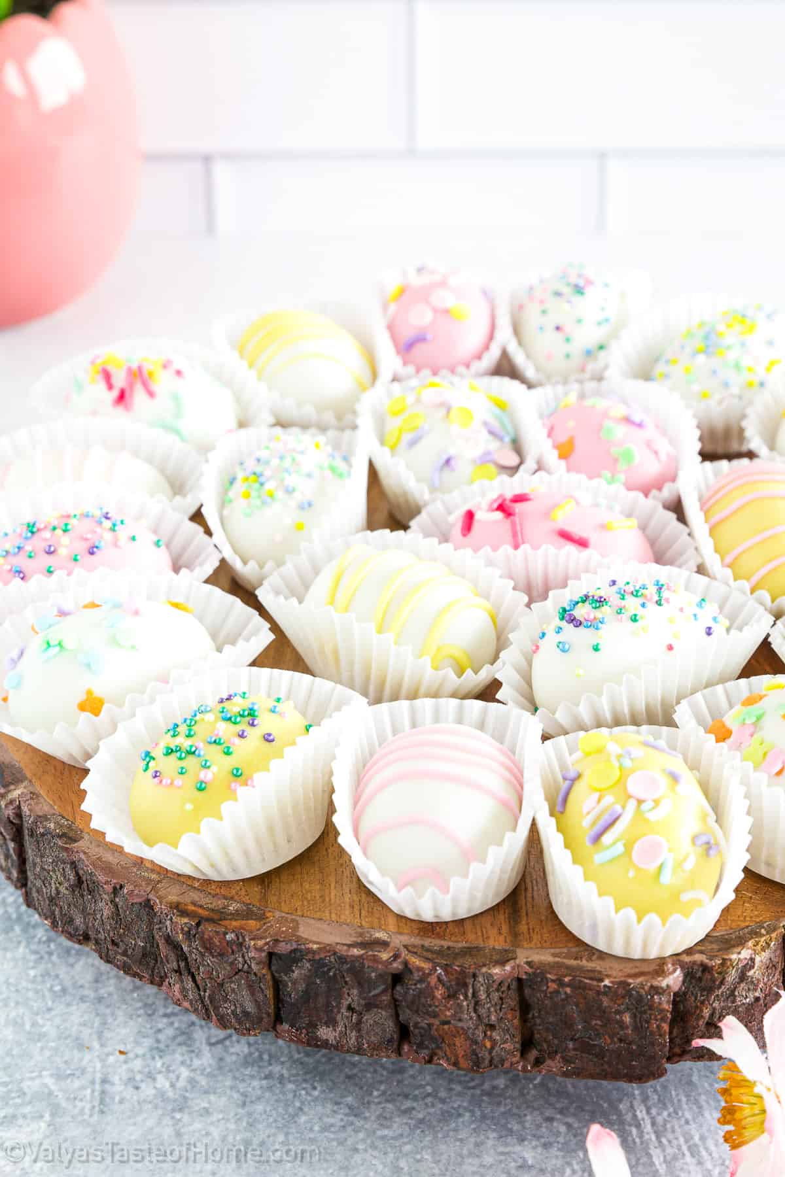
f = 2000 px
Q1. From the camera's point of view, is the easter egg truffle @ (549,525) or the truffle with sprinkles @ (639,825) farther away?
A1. The easter egg truffle.

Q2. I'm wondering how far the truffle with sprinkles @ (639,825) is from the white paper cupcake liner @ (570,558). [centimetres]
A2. Just about 8.9 centimetres.

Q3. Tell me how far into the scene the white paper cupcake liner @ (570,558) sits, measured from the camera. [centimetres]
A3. Around 43.8 centimetres.

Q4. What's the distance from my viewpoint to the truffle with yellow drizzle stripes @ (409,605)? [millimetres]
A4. Its depth is about 419 millimetres.

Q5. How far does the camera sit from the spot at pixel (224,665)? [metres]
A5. About 0.419 metres.

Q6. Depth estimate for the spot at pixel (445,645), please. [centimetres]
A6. About 41.8 centimetres from the camera.

